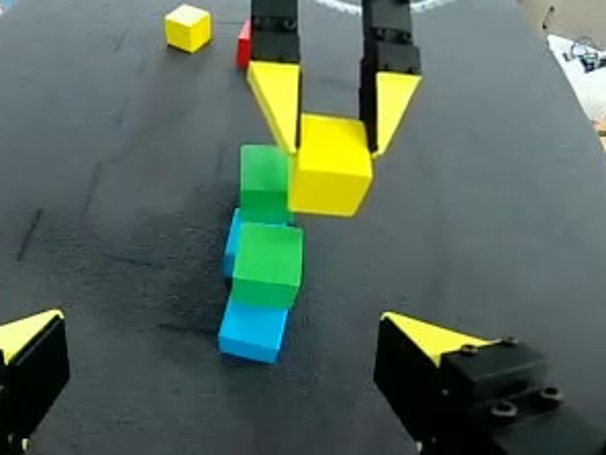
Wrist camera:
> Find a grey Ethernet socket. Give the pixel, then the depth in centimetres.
Not in view.
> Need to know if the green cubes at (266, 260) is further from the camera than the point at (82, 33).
Nope.
